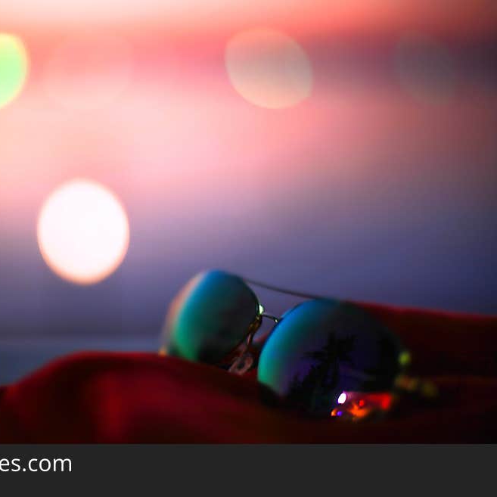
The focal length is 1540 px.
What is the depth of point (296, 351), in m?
0.62
